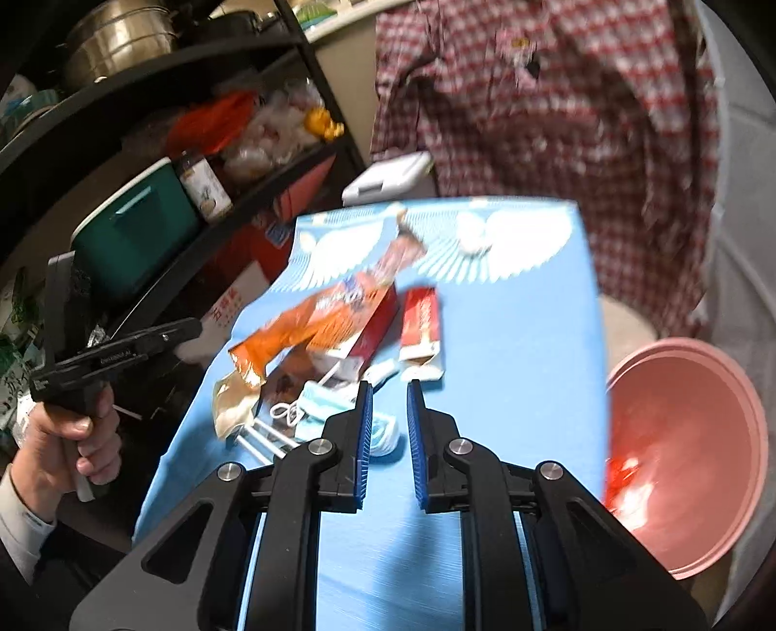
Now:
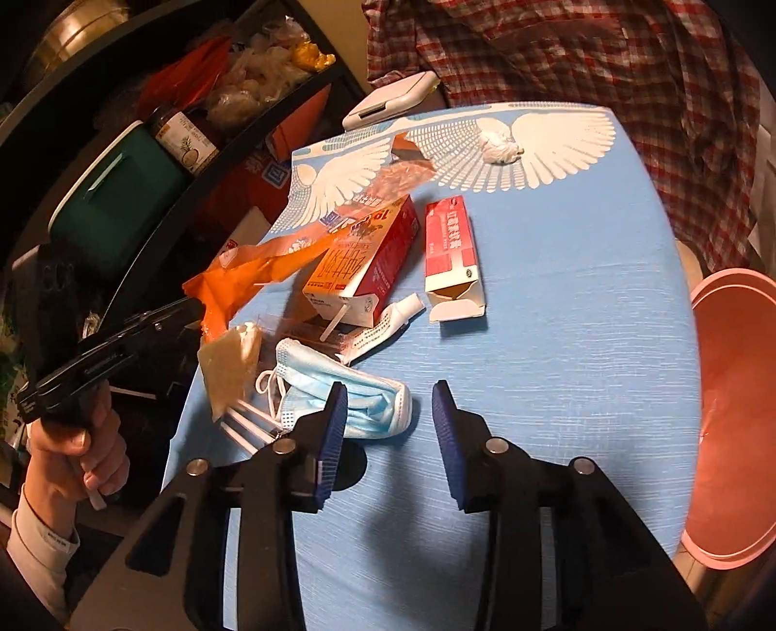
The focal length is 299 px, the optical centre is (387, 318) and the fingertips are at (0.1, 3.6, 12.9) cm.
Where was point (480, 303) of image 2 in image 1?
[439, 369]
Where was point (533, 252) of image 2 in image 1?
[485, 333]
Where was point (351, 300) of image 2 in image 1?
[343, 360]
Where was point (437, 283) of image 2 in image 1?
[408, 353]
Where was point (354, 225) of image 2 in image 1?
[351, 300]
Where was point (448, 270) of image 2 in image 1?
[418, 343]
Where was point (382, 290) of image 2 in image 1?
[367, 354]
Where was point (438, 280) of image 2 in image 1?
[410, 351]
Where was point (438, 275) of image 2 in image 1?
[410, 347]
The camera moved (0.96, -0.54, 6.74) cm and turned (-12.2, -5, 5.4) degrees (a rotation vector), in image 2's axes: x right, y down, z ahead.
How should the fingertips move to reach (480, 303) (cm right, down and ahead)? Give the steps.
In image 1: (439, 369)
Lens distortion: too large to triangulate
Depth by eye ≈ 17.6 cm
Right of the camera ≈ 5.6 cm
Down from the camera ≈ -1.0 cm
From the fingertips = (right, down, depth) − fingertips = (5.6, -1.0, 17.6) − (0.1, 3.6, 12.9) = (5.5, -4.6, 4.7) cm
Between the fingers? no
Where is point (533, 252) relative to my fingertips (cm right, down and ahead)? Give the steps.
In image 1: (485, 333)
Lens distortion: too large to triangulate
Depth by eye ≈ 18.9 cm
Right of the camera ≈ 10.3 cm
Down from the camera ≈ -4.7 cm
From the fingertips = (right, down, depth) − fingertips = (10.3, -4.7, 18.9) − (0.1, 3.6, 12.9) = (10.2, -8.3, 6.0) cm
Between the fingers? no
